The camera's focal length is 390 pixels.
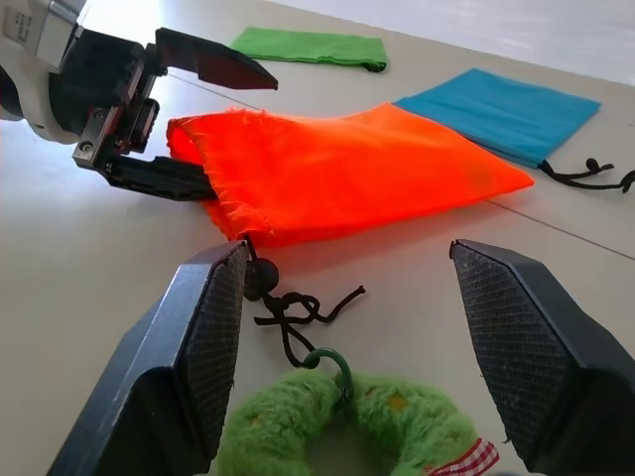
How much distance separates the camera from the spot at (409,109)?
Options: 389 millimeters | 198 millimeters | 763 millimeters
389 millimeters
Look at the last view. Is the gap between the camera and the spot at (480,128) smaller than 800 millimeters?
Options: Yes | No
Yes
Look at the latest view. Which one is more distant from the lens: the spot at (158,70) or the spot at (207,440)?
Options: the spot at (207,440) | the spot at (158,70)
the spot at (158,70)
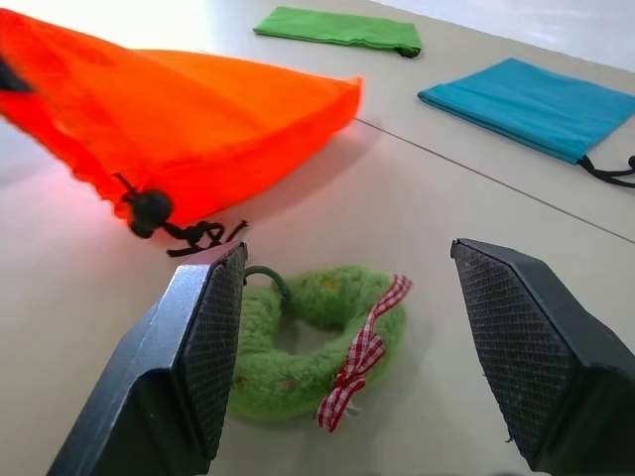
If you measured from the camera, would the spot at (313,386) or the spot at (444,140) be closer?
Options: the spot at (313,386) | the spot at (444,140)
the spot at (313,386)
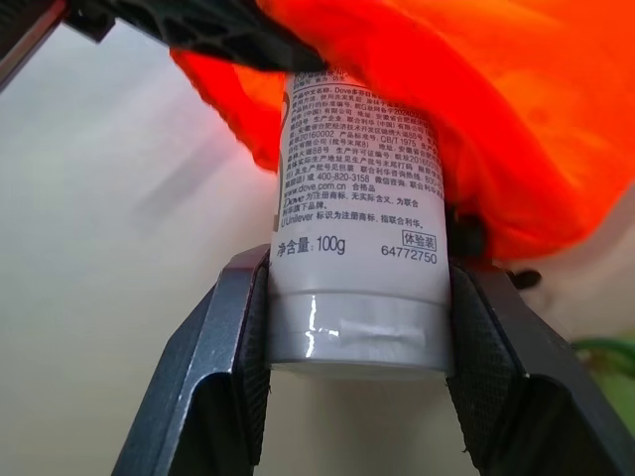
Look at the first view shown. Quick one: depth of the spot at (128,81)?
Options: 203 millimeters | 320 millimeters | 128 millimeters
203 millimeters
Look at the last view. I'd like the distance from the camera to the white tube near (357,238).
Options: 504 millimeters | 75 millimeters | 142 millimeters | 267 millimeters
75 millimeters
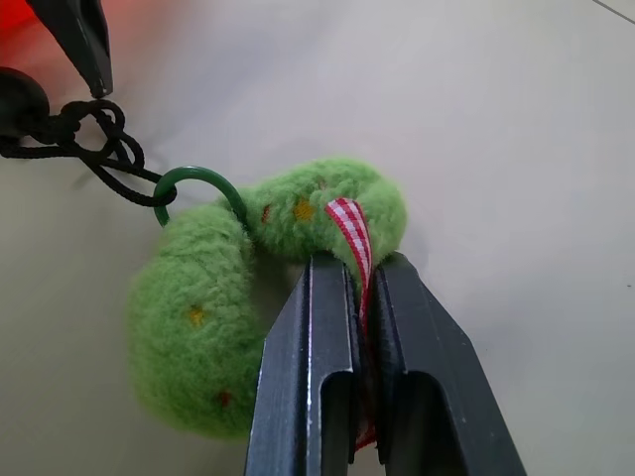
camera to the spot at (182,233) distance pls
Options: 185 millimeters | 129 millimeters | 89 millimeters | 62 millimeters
89 millimeters
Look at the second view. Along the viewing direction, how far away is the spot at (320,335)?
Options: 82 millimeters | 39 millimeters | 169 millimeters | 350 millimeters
169 millimeters
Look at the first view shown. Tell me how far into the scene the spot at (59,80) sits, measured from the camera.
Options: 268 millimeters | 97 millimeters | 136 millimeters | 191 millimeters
191 millimeters
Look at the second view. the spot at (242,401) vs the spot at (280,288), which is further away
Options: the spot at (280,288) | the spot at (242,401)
the spot at (280,288)
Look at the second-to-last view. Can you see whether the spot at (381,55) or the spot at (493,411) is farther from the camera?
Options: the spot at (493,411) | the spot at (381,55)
the spot at (381,55)
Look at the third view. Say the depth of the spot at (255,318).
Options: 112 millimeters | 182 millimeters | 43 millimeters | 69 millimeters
69 millimeters
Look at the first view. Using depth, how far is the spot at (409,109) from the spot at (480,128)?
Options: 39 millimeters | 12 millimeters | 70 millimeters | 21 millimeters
70 millimeters
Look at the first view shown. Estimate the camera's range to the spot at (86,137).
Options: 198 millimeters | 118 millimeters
198 millimeters
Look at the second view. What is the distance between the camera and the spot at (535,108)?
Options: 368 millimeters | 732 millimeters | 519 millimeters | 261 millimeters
368 millimeters
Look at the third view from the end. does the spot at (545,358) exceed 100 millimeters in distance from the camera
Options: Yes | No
No
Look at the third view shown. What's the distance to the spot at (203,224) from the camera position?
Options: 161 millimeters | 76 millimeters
161 millimeters
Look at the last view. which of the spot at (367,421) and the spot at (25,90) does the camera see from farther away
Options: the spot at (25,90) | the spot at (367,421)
the spot at (25,90)
